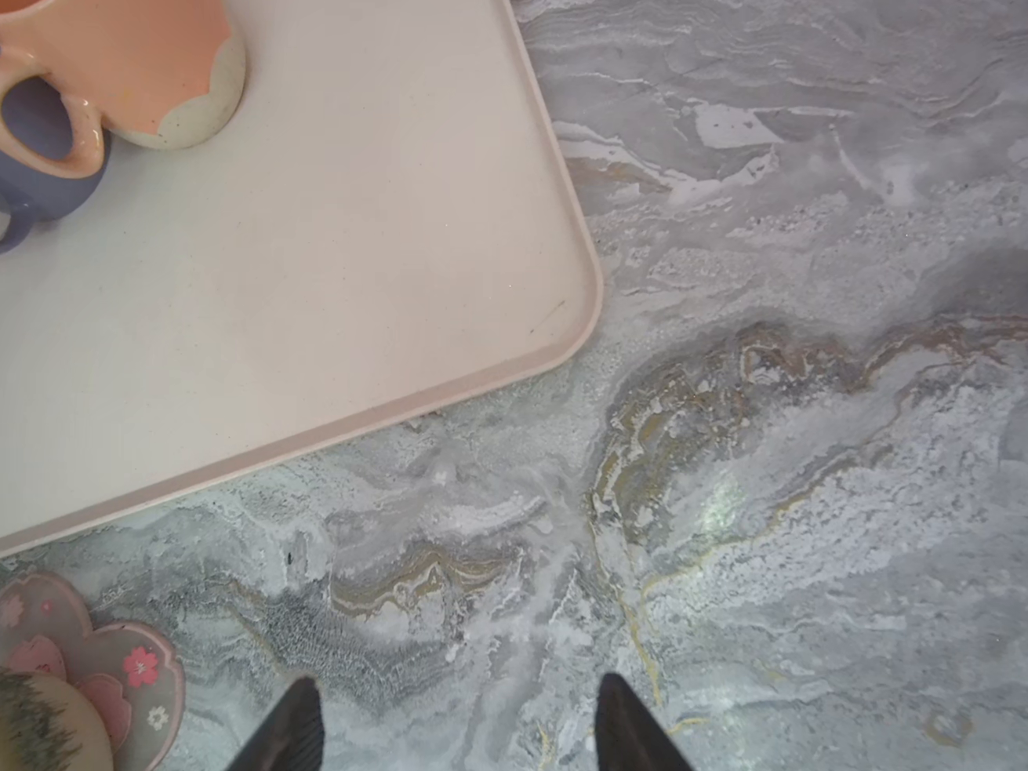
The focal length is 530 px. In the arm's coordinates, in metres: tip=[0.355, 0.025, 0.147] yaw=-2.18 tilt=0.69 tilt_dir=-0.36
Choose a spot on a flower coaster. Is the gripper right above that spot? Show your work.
Flower coaster: at (121, 662)
Where the gripper would land: (513, 598)
Gap right in the image ~ -0.187 m
Gap up in the image ~ -0.031 m
Image right, in the arm's axes = (cos(yaw), sin(yaw)) = (cos(-2.18), sin(-2.18)) = (-0.572, -0.820)
Image up, in the arm's axes = (-sin(yaw), cos(yaw)) = (0.820, -0.572)
Move = gap right * image right + gap up * image up = -0.187 * (-0.572, -0.820) + (-0.031) * (0.820, -0.572) = (0.082, 0.171) m
Target = tip + move = (0.355, 0.025) + (0.082, 0.171) = (0.437, 0.196) m
Length of the move = sqrt(0.082**2 + 0.171**2) = 0.190 m
Lined up (within 0.02 m)? 0.190 >= 0.02, so no
